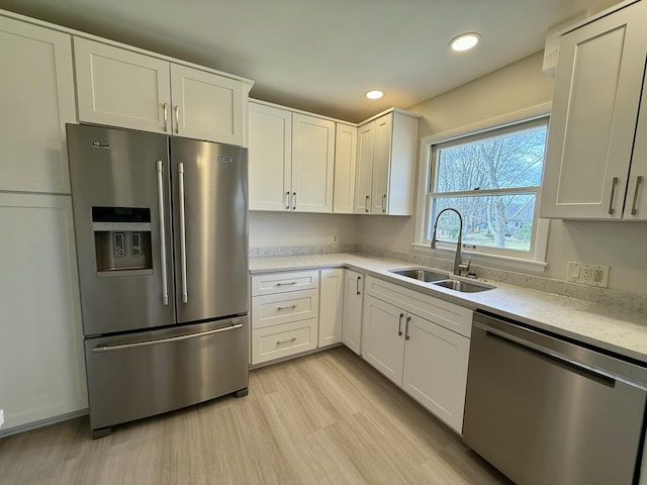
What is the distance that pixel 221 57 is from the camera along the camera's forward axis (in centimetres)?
195

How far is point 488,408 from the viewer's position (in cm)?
142

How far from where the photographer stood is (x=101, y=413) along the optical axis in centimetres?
159

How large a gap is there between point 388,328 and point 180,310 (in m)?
1.53

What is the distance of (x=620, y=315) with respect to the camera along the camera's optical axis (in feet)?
4.35

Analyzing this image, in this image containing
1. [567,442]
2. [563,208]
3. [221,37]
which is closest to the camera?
[567,442]

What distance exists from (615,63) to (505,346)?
1.43 m

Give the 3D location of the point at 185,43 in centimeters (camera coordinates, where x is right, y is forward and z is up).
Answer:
(-94, 179, 135)

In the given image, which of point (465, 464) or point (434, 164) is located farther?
point (434, 164)

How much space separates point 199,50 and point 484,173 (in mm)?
2351

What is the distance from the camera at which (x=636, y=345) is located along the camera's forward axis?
1002mm

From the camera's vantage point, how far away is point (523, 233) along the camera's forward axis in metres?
1.89

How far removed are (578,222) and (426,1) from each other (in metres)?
1.54

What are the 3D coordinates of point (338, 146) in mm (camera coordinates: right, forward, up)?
(158, 2836, 1039)

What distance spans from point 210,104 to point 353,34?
1058 millimetres

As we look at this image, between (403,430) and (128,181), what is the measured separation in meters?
2.31

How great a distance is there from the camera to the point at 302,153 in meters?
2.63

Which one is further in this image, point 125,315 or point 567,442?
point 125,315

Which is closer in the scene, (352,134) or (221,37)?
(221,37)

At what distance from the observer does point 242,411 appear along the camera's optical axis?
6.14 ft

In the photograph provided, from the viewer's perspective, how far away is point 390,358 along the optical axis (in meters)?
2.10

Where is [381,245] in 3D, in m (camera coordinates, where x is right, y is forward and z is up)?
(0.67, 3.05, -0.03)

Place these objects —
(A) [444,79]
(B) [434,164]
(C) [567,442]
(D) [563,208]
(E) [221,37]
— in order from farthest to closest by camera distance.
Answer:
(B) [434,164], (A) [444,79], (E) [221,37], (D) [563,208], (C) [567,442]
